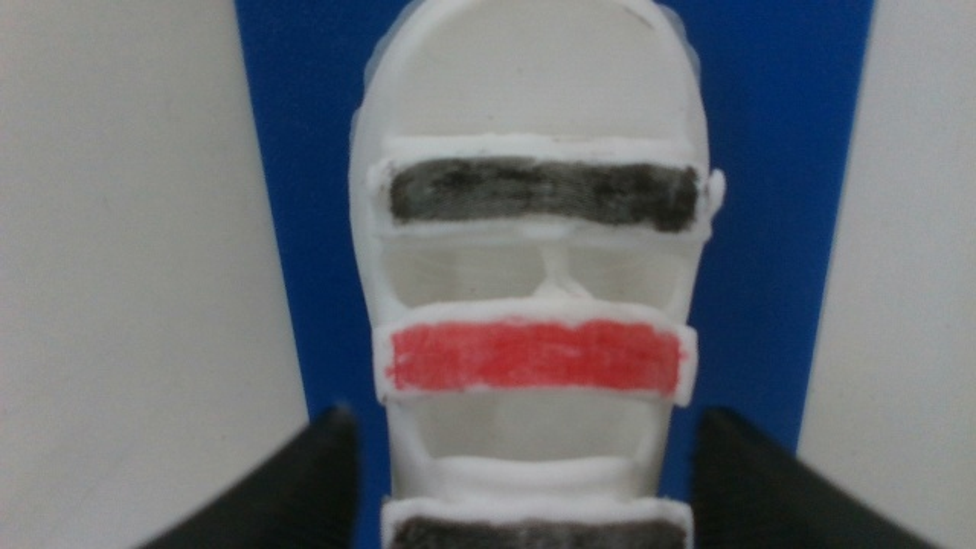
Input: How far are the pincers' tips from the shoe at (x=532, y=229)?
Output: It's 5.1 cm.
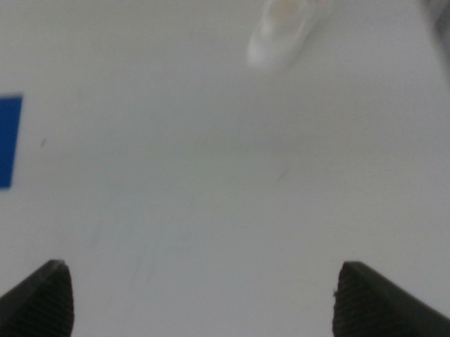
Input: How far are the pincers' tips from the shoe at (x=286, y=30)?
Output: It's 36.7 cm.
